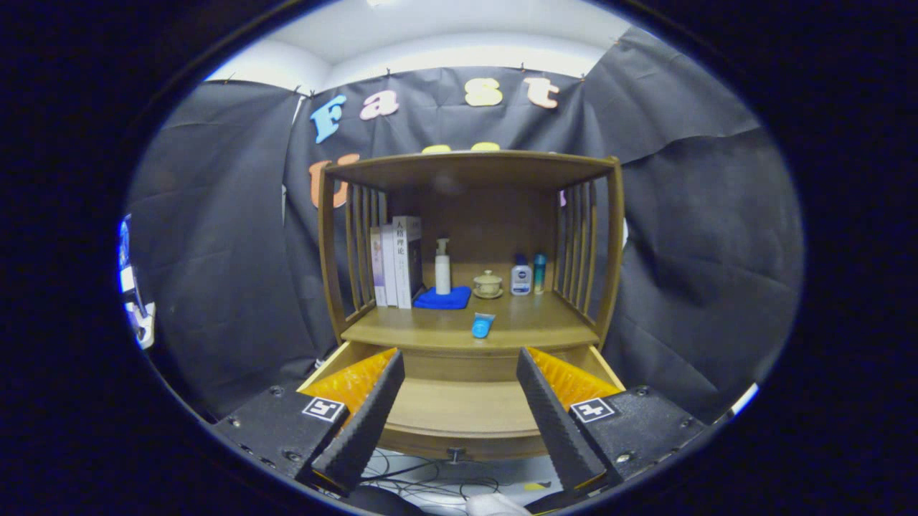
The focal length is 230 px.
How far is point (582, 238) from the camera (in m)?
0.486
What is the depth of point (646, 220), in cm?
68.8
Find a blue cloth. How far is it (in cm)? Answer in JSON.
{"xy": [450, 302], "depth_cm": 59.8}
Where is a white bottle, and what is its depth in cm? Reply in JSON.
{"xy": [441, 262], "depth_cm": 67.7}
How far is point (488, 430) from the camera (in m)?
0.284
